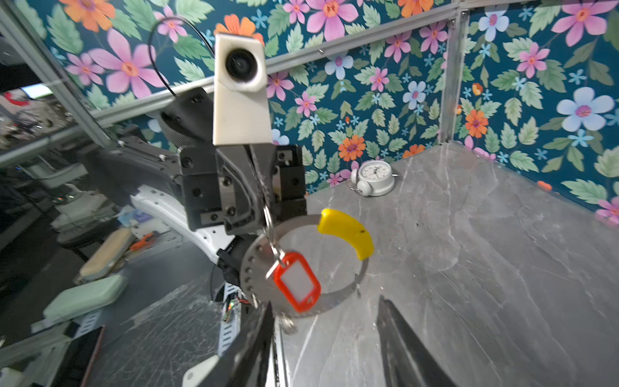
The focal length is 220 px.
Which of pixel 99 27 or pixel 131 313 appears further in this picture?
pixel 131 313

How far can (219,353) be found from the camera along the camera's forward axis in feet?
0.21

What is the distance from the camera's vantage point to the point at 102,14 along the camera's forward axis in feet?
1.51

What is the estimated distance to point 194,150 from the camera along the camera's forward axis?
163 mm

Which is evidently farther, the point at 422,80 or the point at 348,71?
the point at 422,80

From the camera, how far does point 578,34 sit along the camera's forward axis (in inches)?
17.18

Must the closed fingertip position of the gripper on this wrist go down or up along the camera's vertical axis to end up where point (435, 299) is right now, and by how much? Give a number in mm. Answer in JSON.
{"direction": "down", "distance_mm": 153}

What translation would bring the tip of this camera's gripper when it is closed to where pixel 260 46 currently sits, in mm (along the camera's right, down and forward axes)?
(-45, -145, 62)

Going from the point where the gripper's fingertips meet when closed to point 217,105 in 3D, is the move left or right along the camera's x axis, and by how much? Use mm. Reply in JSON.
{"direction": "left", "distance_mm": 81}

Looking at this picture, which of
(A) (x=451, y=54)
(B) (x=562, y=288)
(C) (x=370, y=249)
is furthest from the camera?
(A) (x=451, y=54)

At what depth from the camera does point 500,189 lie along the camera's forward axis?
58.6 cm

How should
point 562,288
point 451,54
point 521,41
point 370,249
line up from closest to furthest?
point 370,249 < point 562,288 < point 521,41 < point 451,54

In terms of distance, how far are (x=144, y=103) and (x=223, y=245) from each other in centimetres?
40.3

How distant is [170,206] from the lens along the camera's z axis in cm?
38.4

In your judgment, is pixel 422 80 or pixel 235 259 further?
pixel 422 80

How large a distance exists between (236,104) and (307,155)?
59.1cm

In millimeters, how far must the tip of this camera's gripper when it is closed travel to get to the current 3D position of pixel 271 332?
22

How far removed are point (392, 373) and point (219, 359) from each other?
48 millimetres

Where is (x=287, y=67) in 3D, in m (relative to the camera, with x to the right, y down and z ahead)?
(-0.100, -0.300, 0.580)

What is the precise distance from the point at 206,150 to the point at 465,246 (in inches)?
21.16

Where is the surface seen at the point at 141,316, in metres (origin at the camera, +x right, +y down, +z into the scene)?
(-0.446, 0.295, 0.528)

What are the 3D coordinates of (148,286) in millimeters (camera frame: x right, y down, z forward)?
(-483, 256, 593)

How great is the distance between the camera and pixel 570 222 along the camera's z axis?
47.5 cm

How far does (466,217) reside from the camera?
54.4 cm

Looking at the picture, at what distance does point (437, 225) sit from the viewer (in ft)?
1.78

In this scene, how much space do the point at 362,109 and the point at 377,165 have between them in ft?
0.61

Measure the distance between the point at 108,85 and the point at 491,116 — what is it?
104.1 centimetres
